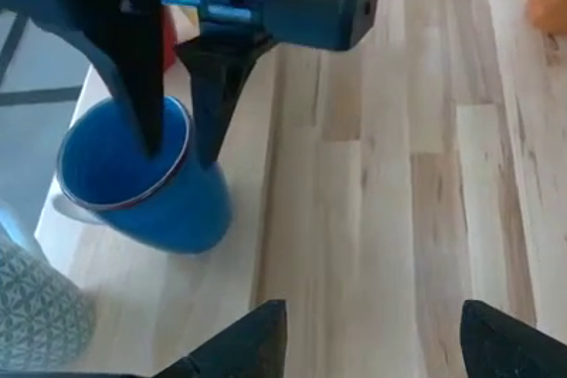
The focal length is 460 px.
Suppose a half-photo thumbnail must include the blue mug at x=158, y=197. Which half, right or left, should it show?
Left.

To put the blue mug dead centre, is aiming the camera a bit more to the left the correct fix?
Yes.

